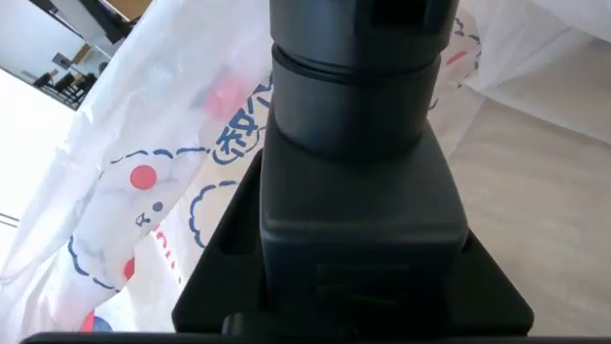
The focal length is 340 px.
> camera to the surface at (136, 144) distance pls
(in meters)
0.143
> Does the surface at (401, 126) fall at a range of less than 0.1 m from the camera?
Yes.
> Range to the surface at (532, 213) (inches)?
5.3
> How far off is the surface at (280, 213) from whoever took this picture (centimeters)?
6.3
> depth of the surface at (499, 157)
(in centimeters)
14.9
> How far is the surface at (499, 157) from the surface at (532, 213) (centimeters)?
2.8
